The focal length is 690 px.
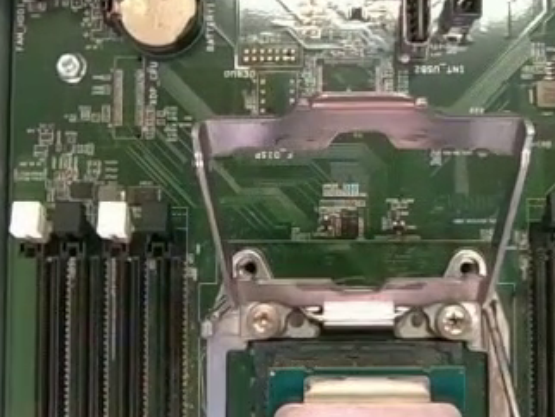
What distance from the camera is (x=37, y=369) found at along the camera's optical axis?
0.178 meters

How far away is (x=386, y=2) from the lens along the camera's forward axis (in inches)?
6.87

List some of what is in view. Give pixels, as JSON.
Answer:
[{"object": "cpu cover", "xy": [364, 136]}]

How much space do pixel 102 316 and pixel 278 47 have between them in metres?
0.082

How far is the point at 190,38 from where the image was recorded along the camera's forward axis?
17.7cm

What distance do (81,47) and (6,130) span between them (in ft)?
0.095

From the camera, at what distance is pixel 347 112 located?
117 millimetres

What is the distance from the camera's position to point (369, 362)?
16.2 centimetres

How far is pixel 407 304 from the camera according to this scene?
0.546 feet

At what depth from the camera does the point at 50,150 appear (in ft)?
0.594

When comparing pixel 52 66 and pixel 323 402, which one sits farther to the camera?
pixel 52 66

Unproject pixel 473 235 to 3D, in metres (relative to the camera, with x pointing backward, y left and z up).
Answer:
(-0.171, -0.050, -0.007)

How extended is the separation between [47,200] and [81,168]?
12 mm

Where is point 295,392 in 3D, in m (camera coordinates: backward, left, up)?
(-0.158, -0.004, -0.042)

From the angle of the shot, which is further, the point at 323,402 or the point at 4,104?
the point at 4,104

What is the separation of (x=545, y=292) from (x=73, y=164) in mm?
124

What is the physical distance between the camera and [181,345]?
0.175 meters
